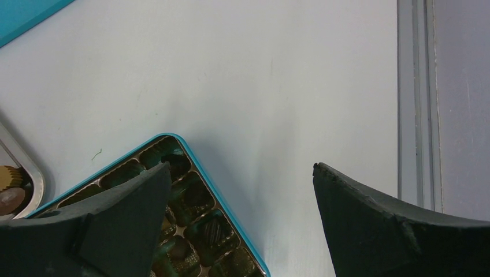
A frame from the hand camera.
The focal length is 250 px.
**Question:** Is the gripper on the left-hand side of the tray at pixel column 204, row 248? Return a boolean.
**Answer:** false

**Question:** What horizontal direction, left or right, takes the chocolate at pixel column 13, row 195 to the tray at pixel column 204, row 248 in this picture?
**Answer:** right

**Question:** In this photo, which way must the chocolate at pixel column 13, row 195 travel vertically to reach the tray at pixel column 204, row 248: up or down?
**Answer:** down

